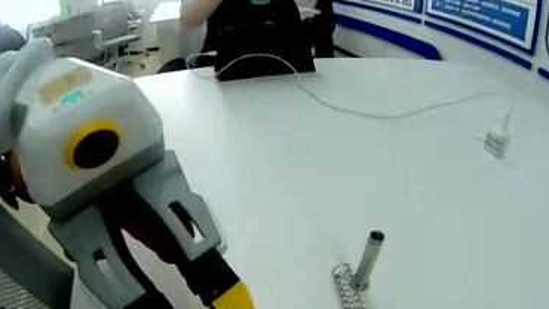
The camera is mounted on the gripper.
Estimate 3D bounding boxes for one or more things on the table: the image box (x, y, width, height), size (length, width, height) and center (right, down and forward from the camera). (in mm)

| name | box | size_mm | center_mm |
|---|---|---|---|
| metal rod | [352, 230, 32, 61] | [13, 12, 56] | [72, 82, 220] |

